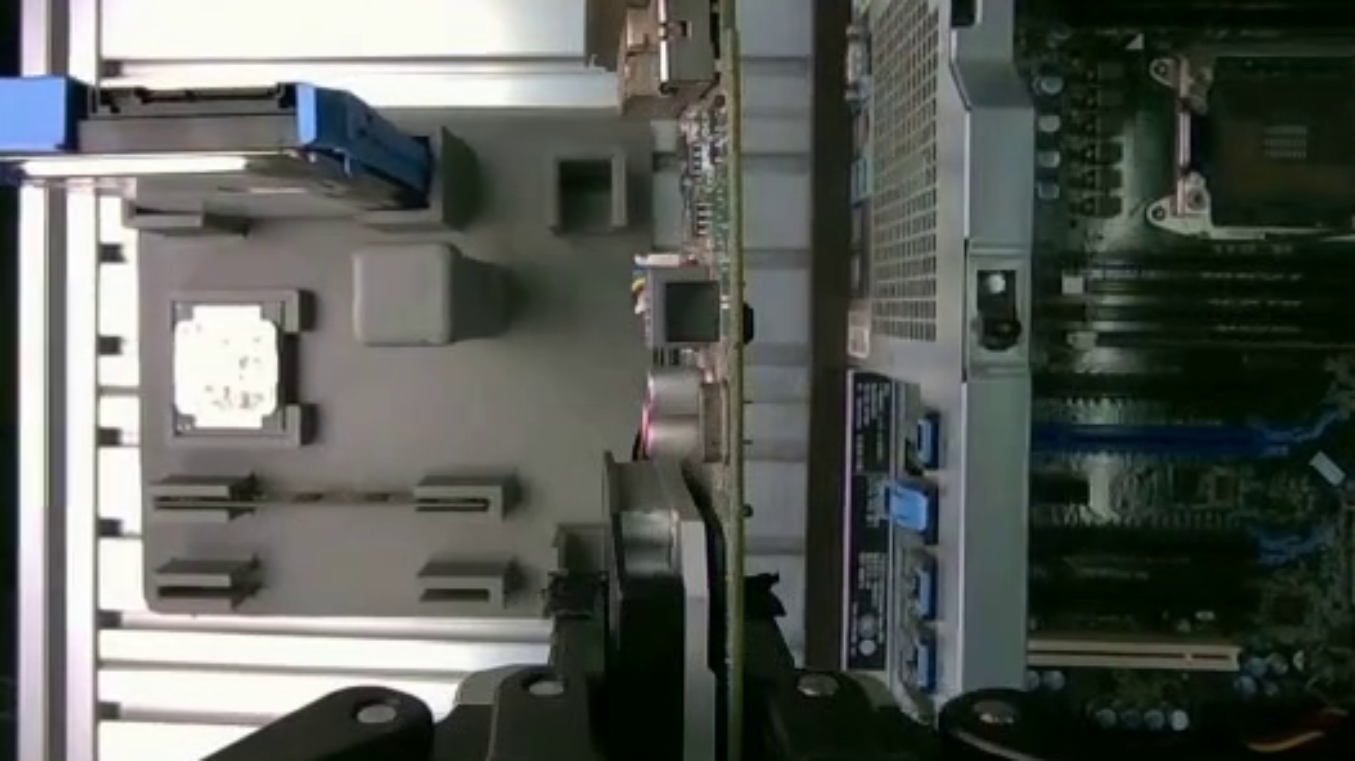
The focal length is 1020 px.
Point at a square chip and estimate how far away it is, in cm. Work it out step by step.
Position in the image: (1286, 127)
Edges: (1284, 57), (1284, 227)
Apparent span = 227 - 57 = 170 px
Actual span ~ 6.5 cm
Depth = focal length * actual span / apparent span = 1020 * 6.5 / 170 = 39.0 cm
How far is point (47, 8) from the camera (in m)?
0.433
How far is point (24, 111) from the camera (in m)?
0.271
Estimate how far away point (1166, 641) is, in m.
0.379
